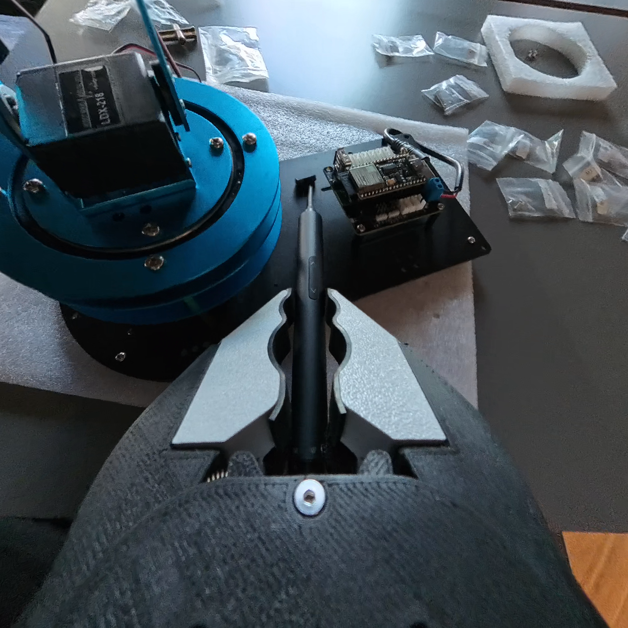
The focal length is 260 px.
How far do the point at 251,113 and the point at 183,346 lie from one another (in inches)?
5.01

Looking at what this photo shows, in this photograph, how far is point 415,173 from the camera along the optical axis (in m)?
0.176

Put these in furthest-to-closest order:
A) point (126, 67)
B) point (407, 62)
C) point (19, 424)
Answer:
point (407, 62) > point (19, 424) > point (126, 67)

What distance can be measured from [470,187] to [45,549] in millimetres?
377

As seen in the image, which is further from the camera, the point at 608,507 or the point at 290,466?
the point at 608,507

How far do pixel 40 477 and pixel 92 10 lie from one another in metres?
0.421

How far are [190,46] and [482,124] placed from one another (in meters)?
0.306

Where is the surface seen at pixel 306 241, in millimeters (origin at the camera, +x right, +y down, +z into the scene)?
(-4, -43, 157)

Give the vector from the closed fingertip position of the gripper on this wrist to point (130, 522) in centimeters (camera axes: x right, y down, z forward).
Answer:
(-3.3, 5.3, -10.3)

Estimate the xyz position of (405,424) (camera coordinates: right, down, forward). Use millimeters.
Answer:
(24, 28, 68)

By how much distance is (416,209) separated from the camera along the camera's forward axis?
17.9 centimetres

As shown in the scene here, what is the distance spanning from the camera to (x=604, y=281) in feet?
0.681

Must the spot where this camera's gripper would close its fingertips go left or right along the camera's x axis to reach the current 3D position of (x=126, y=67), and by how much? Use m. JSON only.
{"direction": "left", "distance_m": 0.063}

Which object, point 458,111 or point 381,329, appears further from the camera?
point 458,111

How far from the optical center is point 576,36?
12.06 inches

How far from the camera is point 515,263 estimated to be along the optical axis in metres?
0.208

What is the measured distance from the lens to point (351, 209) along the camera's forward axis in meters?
0.177

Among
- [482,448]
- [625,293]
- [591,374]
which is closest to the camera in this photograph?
[482,448]

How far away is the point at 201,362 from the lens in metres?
0.087

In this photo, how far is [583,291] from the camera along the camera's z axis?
7.99 inches

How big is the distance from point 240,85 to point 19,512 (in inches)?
13.83

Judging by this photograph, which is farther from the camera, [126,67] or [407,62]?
[407,62]

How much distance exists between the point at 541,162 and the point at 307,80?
24.0 cm

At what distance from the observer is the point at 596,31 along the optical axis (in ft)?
1.121

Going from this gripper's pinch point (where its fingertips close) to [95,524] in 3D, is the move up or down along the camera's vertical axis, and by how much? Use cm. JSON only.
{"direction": "down", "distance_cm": 5.3}

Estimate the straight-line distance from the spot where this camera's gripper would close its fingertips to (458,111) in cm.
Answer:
26.7

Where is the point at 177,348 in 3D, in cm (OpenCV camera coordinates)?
(-8.0, 2.0, 15.4)
